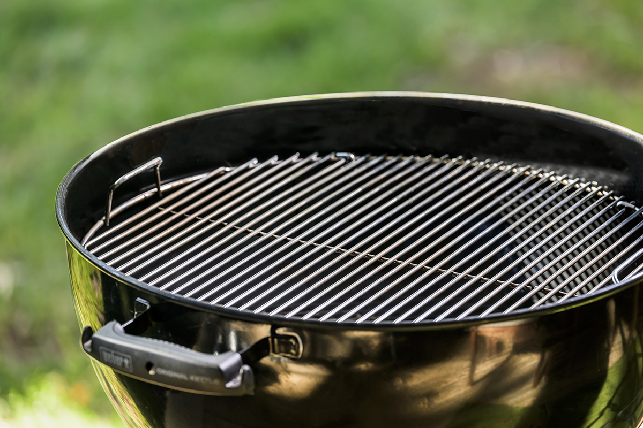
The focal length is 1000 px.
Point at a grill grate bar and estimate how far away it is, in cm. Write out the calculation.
Pixel: (366, 255)
Endpoints: (161, 207), (566, 293)
Apparent size = √((566 − 161)² + (293 − 207)²) = 414 px
Real size ≈ 33.5 cm
Distance from the camera = focal length × real size ÷ apparent size = 1000 × 33.5 ÷ 414 = 80.9 cm
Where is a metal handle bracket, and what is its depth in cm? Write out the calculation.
Pixel: (129, 176)
Endpoints: (105, 212), (162, 159)
Apparent size = √((162 − 105)² + (212 − 159)²) = 78 px
Real size ≈ 6.6 cm
Distance from the camera = focal length × real size ÷ apparent size = 1000 × 6.6 ÷ 78 = 84.6 cm
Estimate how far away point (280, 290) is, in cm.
77.9
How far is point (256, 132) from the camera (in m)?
0.926
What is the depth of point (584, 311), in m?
0.625
